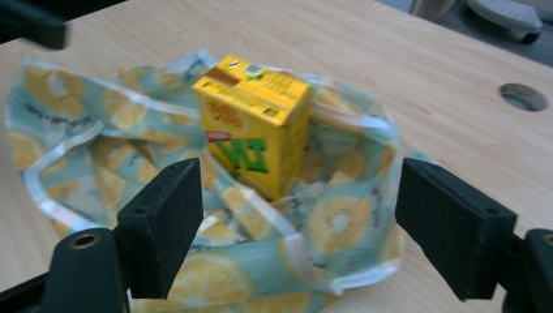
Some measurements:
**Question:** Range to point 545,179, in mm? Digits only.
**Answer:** 258

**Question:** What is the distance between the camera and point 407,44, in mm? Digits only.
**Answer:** 390

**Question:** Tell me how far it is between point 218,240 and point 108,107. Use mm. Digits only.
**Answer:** 147

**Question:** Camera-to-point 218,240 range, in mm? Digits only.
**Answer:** 201

